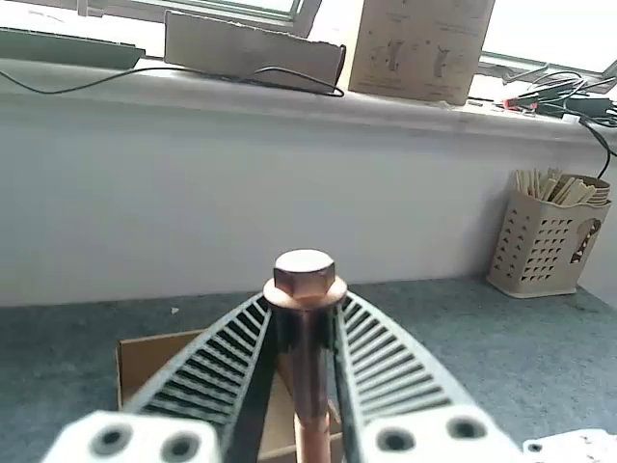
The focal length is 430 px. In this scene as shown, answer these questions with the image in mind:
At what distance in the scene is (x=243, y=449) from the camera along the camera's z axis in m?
0.089

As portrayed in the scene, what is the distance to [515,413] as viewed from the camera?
44.6 cm

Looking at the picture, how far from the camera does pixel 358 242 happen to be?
2.018 feet

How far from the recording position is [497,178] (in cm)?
65.5

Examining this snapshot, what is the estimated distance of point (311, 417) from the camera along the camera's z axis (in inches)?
5.30

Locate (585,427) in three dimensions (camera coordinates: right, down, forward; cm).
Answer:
(28.1, 19.9, 44.0)

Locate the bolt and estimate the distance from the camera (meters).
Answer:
[306,280], 0.117 meters

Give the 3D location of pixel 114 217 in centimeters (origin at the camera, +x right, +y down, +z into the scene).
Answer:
(-21.5, -1.5, 48.4)

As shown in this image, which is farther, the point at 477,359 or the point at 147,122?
the point at 477,359

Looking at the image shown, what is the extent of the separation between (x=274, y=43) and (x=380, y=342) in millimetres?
404

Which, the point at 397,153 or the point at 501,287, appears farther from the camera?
the point at 501,287

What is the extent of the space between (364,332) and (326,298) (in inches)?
0.63

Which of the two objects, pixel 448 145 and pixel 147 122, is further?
pixel 448 145

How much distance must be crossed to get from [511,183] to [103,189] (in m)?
0.568

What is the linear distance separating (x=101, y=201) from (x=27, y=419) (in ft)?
0.720

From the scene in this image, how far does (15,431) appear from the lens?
34.6 centimetres

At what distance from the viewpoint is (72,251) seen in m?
0.484

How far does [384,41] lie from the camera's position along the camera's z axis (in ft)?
1.750
